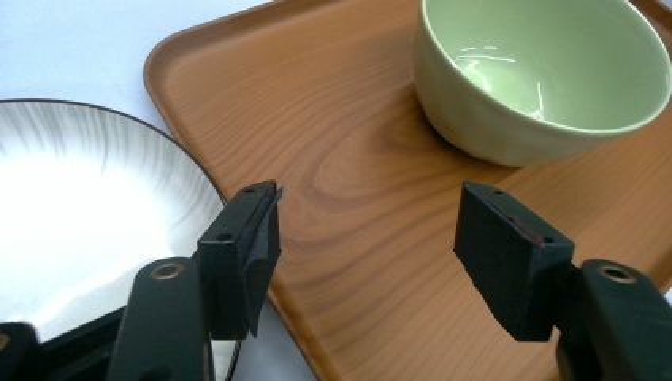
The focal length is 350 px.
the spot at 59,30 distance from viewpoint:
20.4cm.
estimated depth of the plate located at 81,215:
15.6cm.
the bowl located at 546,81 or the spot at 495,334 farther away:
The bowl located at 546,81.
nearest to cam (the spot at 354,362|the spot at 274,80):
The spot at 354,362.
the spot at 306,30 distance from lens:
23.0cm.
more distant of the spot at 57,51 / the spot at 446,342:
The spot at 57,51.
